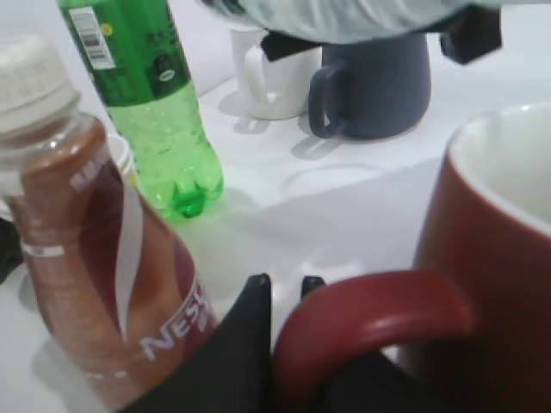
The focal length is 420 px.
Out of the surface at (11, 84) and the red handle seen at (370, 314), which is closer in? Tell me briefly.
=> The red handle seen at (370, 314) is closer.
Which is the more faraway one, the surface at (40, 231) or the surface at (216, 124)? Tell me briefly.
=> It's the surface at (216, 124).
What distance is there between the red handle seen at (370, 314) and the surface at (147, 16)? Tell me briefly.
=> Looks like 0.225 m.
please estimate depth for the surface at (183, 22)
Tell me briefly.
=> Approximately 0.481 m.
What's the front-to-back distance from the surface at (49, 114) to the surface at (147, 16), relative to the camera? Tell me briefly.
=> by 0.123 m
What's the depth to the surface at (348, 75)? Tell me briefly.
=> It's roughly 0.324 m from the lens.
Estimate, in the real 3D scene, the distance from the surface at (216, 124) to the surface at (183, 22). Tell me briefly.
=> It comes to 0.134 m.
